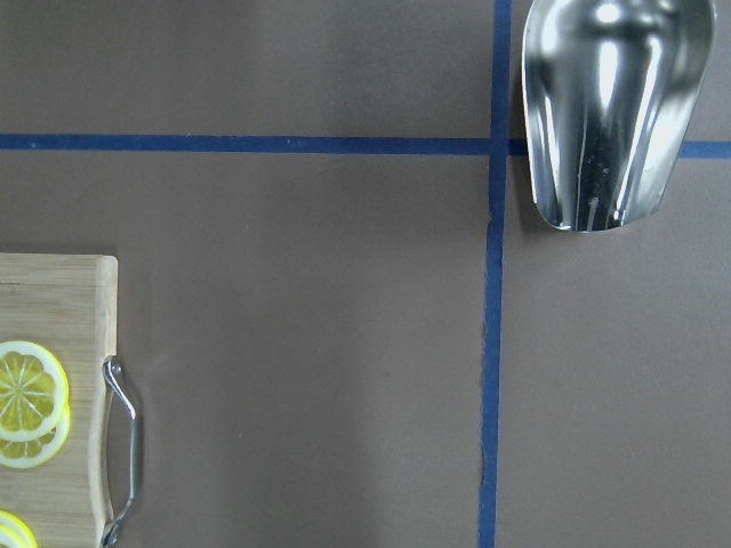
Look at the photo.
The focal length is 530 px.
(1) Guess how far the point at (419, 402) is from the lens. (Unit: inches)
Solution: 12.8 inches.
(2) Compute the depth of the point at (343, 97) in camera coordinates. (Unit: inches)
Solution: 12.7 inches.
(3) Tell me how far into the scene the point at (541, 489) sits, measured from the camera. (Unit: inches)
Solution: 12.6 inches.
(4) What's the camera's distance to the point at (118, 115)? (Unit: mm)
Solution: 331 millimetres.
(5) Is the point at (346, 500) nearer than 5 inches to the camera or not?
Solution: Nope.
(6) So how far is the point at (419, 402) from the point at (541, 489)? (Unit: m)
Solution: 0.090 metres.
